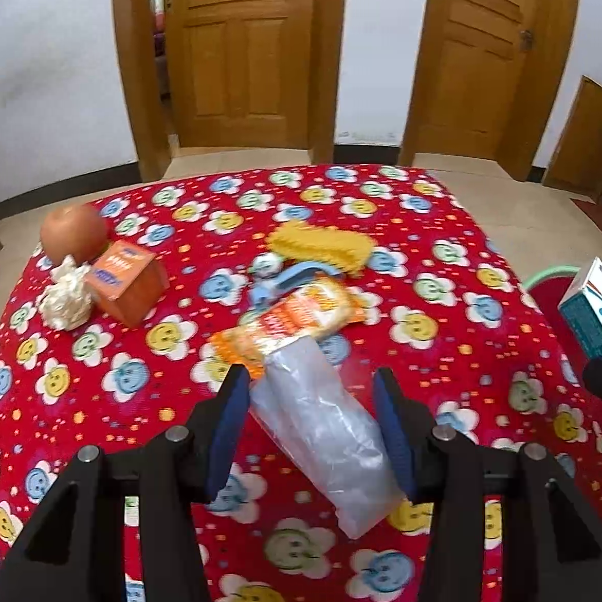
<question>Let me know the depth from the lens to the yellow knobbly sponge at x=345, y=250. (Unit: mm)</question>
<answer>~244 millimeters</answer>
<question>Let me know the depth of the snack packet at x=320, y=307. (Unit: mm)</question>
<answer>~214 millimeters</answer>
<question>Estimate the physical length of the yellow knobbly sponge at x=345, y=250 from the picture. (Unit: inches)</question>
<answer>~3.2 inches</answer>
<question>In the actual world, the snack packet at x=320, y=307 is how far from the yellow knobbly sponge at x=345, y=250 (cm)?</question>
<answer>~5.7 centimeters</answer>
